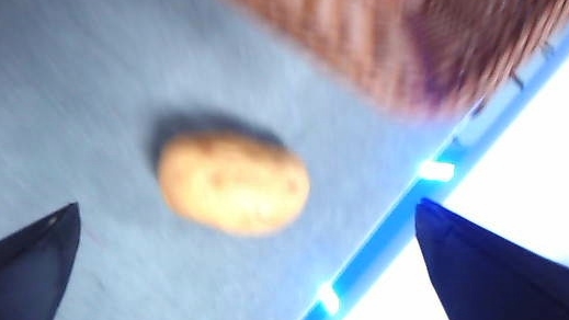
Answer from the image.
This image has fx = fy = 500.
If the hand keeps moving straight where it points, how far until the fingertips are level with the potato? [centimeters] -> 14.2 cm
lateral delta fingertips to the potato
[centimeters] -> left 0.9 cm
